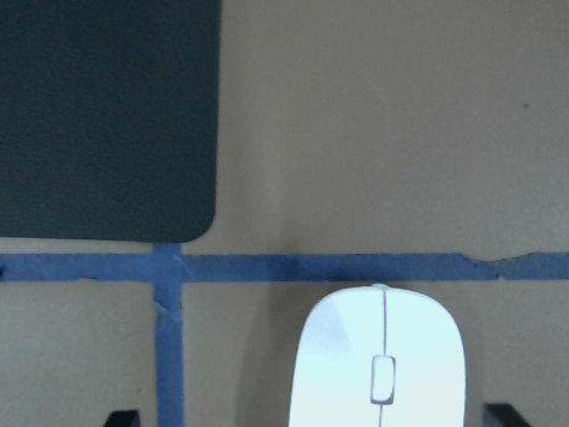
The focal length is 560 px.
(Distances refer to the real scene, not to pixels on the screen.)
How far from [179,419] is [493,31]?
0.567ft

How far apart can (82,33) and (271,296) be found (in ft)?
0.354

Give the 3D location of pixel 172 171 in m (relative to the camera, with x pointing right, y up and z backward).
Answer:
(-0.038, 0.014, -0.187)

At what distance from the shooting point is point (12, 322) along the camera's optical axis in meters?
0.195

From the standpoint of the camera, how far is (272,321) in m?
0.199

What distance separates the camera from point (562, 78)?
0.620 ft

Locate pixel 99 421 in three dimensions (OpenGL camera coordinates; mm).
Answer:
(-68, -76, -202)

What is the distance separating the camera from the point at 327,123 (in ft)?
0.617

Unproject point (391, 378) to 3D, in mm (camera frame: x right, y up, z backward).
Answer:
(35, -53, -182)

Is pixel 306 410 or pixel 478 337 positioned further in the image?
pixel 478 337

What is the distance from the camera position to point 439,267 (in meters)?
0.199

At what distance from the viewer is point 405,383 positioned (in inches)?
7.20

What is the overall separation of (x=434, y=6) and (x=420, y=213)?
0.223 ft

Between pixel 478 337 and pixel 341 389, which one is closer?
pixel 341 389

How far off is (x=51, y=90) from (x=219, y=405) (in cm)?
12.5

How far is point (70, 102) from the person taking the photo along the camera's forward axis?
0.182m

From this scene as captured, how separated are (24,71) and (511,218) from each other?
0.171 metres

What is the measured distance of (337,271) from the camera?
0.647ft

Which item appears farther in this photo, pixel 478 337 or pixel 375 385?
pixel 478 337

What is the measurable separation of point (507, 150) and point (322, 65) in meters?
0.069

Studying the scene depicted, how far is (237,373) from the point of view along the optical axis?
202 mm
